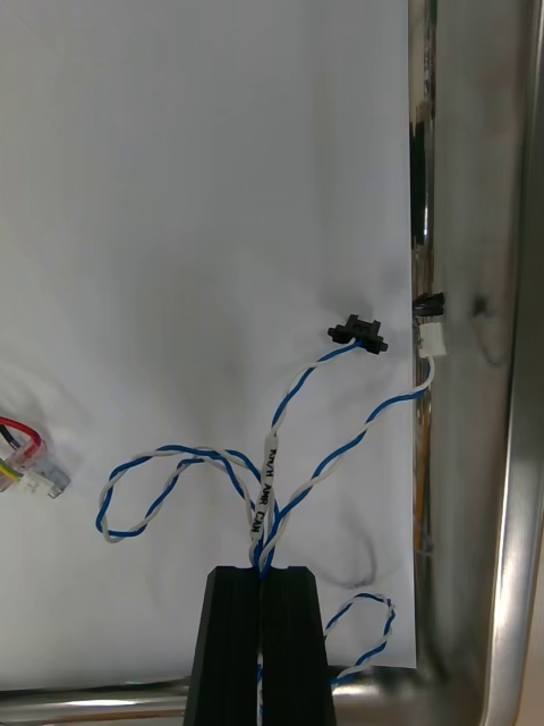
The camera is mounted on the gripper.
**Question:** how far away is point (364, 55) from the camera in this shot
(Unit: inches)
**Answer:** 4.1

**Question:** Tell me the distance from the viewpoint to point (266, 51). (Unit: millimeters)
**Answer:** 103

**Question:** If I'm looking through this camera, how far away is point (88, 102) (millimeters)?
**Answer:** 107

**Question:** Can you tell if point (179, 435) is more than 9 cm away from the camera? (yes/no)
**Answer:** Yes

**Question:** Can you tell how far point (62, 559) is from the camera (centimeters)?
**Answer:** 15.4

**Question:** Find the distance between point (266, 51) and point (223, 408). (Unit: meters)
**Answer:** 0.093

